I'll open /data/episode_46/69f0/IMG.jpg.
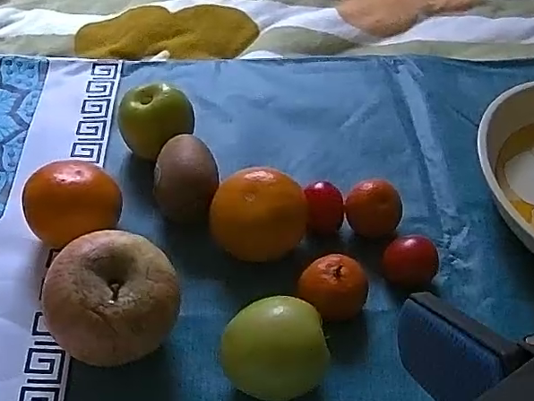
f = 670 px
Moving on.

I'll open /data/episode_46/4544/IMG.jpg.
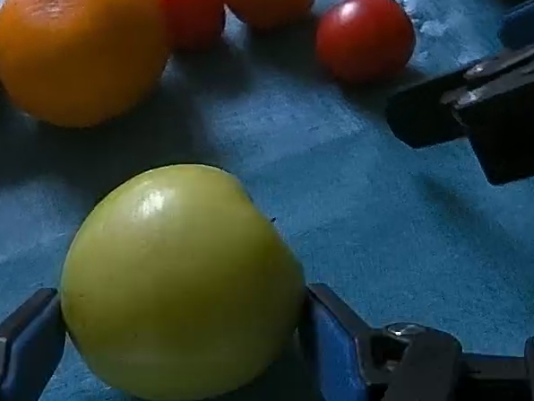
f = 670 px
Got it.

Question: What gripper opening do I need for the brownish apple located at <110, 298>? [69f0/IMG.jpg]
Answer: A gripper closing on the brownish apple located at <110, 298> needs an opening of about 72 mm.

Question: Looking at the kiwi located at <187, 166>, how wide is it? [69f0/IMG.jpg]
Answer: The physical width of the kiwi located at <187, 166> comes out to 41 mm.

